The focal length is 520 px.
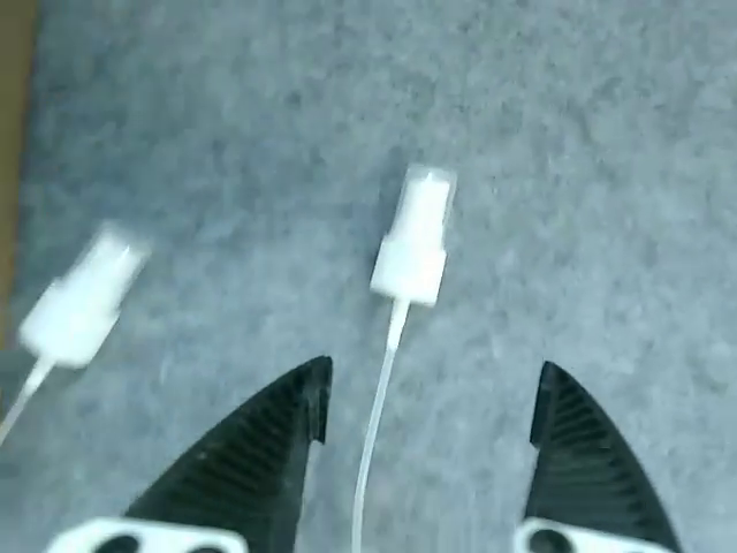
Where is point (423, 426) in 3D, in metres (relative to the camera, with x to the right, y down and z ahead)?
(0.015, 0.055, 0.190)

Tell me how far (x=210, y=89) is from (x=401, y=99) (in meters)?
0.064

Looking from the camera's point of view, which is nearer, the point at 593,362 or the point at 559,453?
the point at 559,453

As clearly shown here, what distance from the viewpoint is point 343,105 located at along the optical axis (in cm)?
17.6

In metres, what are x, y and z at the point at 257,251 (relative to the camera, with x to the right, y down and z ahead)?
(-0.043, -0.009, 0.179)

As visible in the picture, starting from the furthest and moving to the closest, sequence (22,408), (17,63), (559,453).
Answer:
(22,408), (17,63), (559,453)

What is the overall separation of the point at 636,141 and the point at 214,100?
5.75 inches

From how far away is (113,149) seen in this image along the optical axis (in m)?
0.172

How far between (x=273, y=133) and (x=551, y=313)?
11.6 cm

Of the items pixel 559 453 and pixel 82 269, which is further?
pixel 82 269

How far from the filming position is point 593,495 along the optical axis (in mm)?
85

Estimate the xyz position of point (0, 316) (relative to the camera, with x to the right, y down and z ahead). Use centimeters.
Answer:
(-12.4, 1.3, 16.9)

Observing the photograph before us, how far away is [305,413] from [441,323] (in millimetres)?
90

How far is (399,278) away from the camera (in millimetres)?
174

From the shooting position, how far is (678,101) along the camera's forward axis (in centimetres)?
18.4

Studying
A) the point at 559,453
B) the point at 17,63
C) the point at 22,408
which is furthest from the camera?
the point at 22,408

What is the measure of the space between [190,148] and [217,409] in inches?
3.57

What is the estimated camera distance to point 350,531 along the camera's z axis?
19.3 centimetres

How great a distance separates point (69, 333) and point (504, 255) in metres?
0.144

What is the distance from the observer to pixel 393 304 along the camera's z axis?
184 millimetres

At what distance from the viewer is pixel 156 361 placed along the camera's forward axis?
0.593 feet

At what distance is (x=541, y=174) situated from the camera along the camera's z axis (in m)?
0.183
